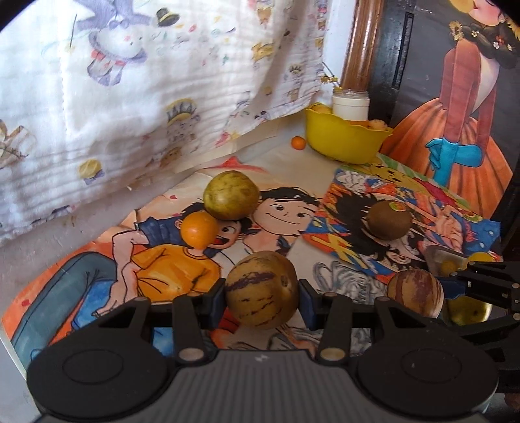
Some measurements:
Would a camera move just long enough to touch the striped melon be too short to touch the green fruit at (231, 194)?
yes
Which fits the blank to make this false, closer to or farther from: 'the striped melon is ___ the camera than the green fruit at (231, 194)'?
farther from
